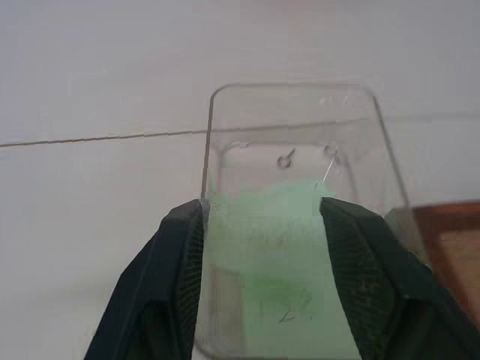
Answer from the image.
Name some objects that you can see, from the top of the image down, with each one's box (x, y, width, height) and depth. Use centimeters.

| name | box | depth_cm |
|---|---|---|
| small metal screw eye | [324, 145, 14, 12] | 23.6 |
| small metal screw eye | [277, 148, 19, 22] | 23.3 |

